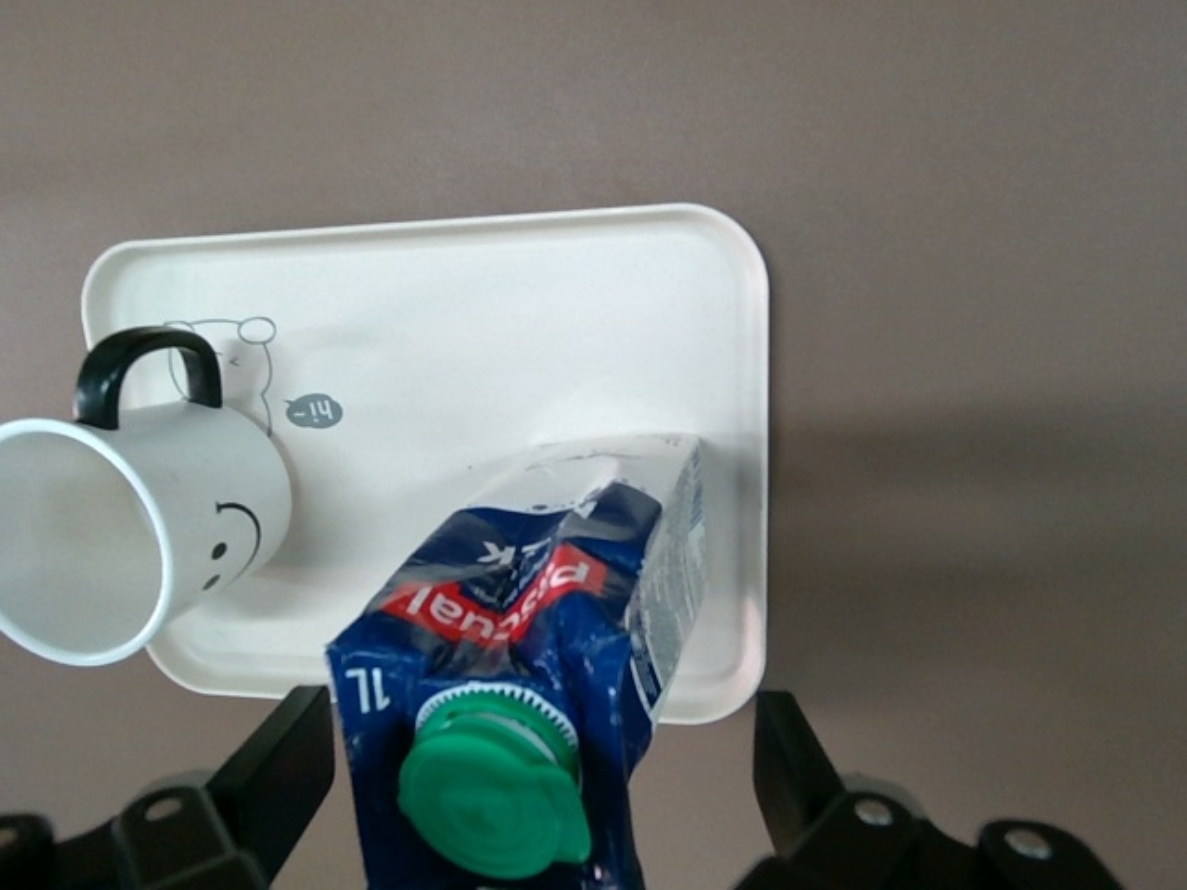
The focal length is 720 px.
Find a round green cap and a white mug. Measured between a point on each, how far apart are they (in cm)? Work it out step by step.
Round green cap: at (488, 774), depth ≈ 11.8 cm
White mug: at (88, 533), depth ≈ 31.0 cm
Difference across the image ≈ 20.5 cm
Depth difference = 31.0 − 11.8 = 19.2 cm
Straight-line distance = √(difference across the image² + depth difference²) = √(20.5² + 19.2²) = 28.1 cm
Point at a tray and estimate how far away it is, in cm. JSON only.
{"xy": [401, 353], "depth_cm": 31.4}
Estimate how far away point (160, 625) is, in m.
0.26
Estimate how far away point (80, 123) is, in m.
0.32
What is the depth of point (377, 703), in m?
0.13
